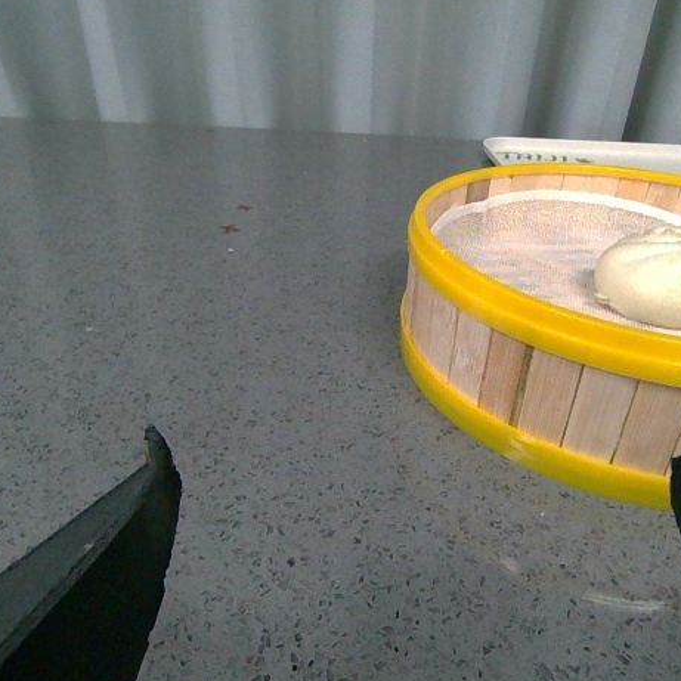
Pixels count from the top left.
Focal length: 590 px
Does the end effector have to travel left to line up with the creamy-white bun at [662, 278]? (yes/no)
No.
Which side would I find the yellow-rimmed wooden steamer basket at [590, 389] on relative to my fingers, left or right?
Right.
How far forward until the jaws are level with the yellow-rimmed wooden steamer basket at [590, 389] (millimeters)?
~87 mm.
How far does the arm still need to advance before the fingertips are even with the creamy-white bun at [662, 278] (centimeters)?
~16.0 cm.
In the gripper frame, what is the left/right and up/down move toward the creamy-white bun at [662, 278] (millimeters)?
120 mm right, 31 mm down.
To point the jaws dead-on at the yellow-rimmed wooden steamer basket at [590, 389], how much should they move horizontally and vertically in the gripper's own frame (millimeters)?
66 mm right, 40 mm down.
